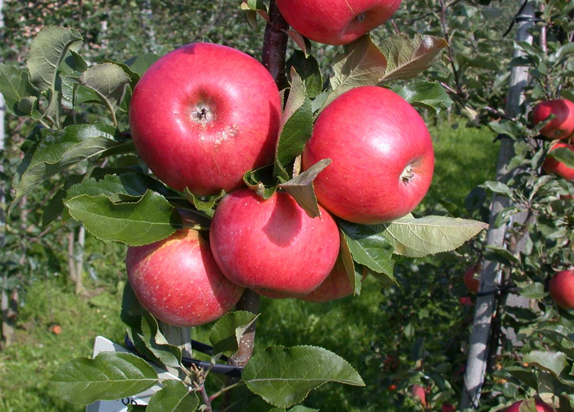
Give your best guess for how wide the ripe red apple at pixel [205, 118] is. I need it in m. 0.080
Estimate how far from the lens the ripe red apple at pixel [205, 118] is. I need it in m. 0.452
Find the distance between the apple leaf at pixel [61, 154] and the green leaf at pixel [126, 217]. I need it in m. 0.063
